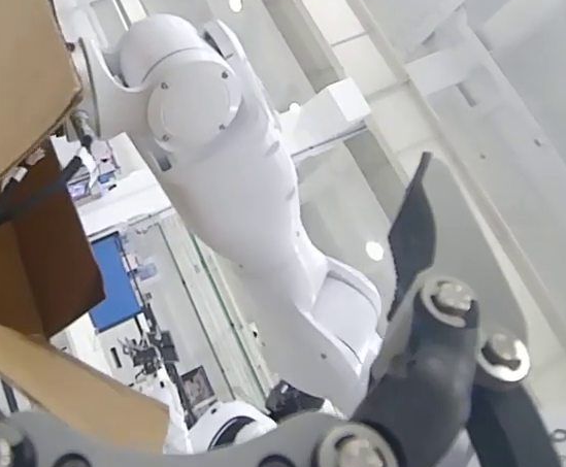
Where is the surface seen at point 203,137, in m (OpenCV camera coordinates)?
(-0.056, -0.070, 0.358)

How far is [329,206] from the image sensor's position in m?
8.705

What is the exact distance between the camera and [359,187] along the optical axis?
27.035 feet

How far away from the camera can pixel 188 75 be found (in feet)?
1.064

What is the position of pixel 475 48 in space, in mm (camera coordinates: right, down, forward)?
(2644, -2521, 7003)

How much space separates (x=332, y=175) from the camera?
333.35 inches

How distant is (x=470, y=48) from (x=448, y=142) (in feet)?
4.376

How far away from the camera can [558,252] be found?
7.418 meters

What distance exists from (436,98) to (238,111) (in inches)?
299.46

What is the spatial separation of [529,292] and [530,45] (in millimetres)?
3337

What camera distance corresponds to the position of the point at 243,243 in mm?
443

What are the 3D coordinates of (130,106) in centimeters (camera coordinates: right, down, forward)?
(-10.5, -8.7, 32.8)

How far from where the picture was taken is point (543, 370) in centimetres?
768.7

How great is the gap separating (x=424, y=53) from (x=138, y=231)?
204.43 inches

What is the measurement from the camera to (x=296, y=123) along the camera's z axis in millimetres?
7697

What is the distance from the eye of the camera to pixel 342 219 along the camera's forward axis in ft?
28.187
